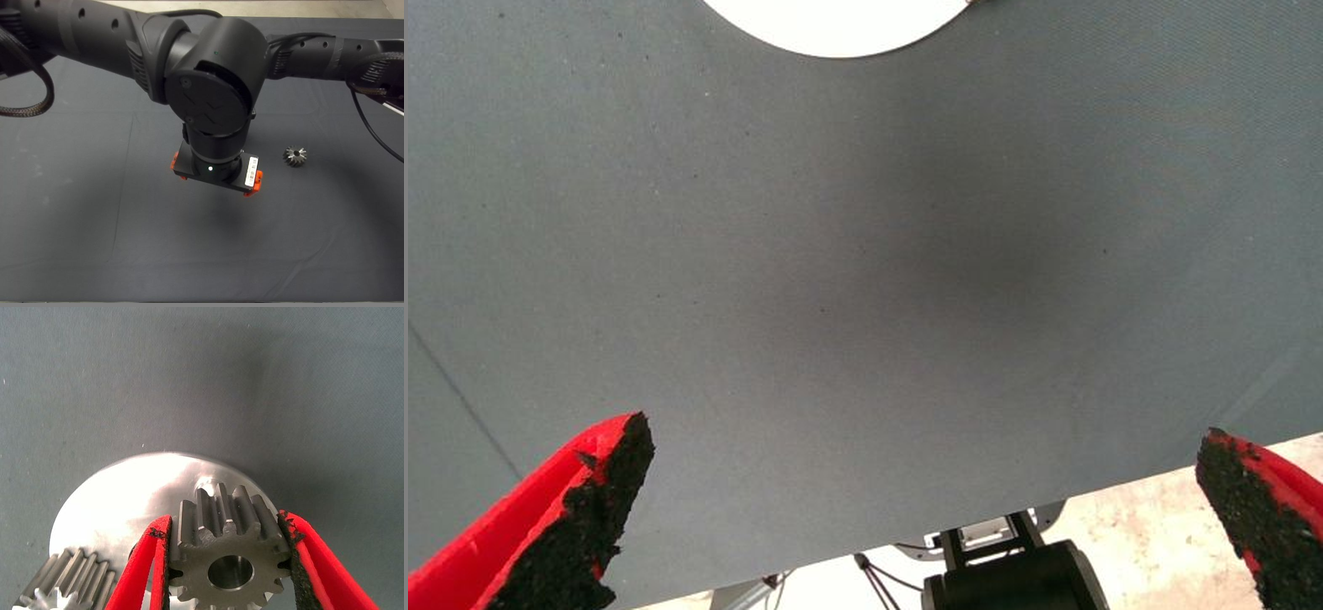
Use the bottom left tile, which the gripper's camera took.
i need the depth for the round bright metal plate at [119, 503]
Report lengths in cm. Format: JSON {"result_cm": 13.0}
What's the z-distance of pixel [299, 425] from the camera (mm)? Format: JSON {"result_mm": 127}
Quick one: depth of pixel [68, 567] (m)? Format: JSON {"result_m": 0.125}
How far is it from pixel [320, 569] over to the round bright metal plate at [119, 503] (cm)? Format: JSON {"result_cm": 10.0}
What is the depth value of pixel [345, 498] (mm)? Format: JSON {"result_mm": 143}
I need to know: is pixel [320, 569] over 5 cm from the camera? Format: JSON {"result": true}
